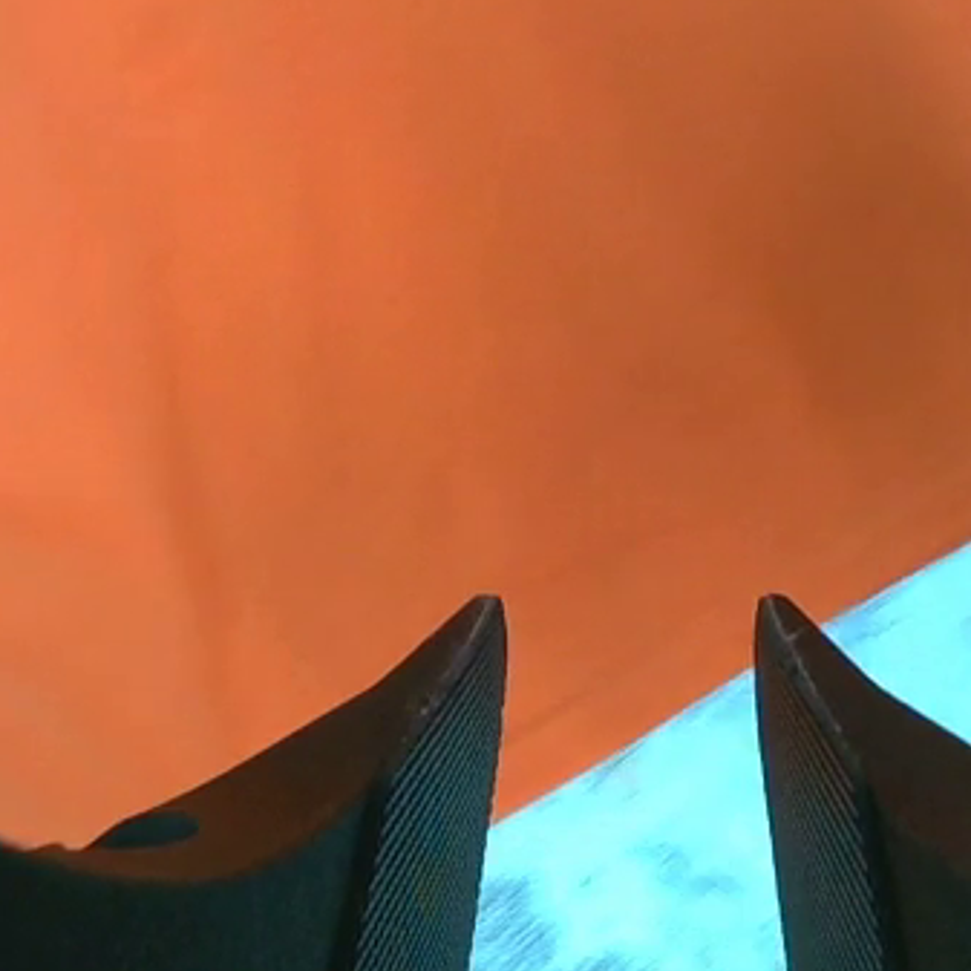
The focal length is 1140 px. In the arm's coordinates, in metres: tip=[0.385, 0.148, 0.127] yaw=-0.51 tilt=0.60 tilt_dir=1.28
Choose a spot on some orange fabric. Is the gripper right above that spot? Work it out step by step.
Orange fabric: pixel (301, 208)
Spot straight below the gripper: (707, 417)
Gap right in the picture ≈ -0.093 m
Gap up in the picture ≈ 0.046 m
Picture right, in the arm's axes = (cos(yaw), sin(yaw)) = (cos(-0.51), sin(-0.51)) = (0.873, -0.488)
Picture up, in the arm's axes = (-sin(yaw), cos(yaw)) = (0.488, 0.873)
Move = gap right · picture right + gap up · picture up = -0.093 · (0.873, -0.488) + 0.046 · (0.488, 0.873) = (-0.059, 0.086) m
Target = tip + move = (0.385, 0.148) + (-0.059, 0.086) = (0.326, 0.234) m
Length of the move = √((-0.059)² + 0.086²) = 0.104 m
Lined up (within 0.02 m)? 0.104 ≥ 0.02, so no
